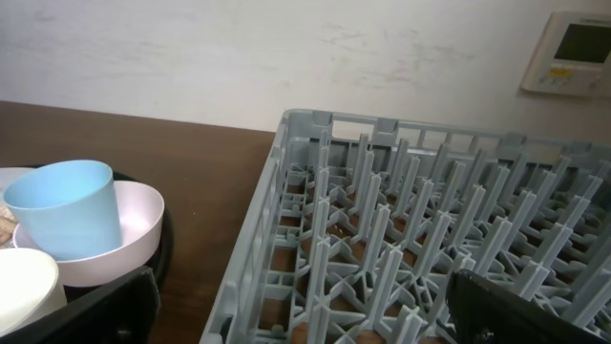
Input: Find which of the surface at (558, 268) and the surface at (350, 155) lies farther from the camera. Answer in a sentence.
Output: The surface at (350, 155) sits farther back.
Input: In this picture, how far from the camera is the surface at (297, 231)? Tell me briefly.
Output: 35.2 centimetres, roughly.
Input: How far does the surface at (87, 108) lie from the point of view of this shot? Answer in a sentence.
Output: It's 64.7 centimetres away.
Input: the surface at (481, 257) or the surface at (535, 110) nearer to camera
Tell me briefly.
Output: The surface at (481, 257), I think.
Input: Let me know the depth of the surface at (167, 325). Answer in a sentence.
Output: I'd estimate 25.8 centimetres.
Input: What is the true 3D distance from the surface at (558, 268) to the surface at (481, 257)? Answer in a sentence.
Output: They're about 12.9 centimetres apart.
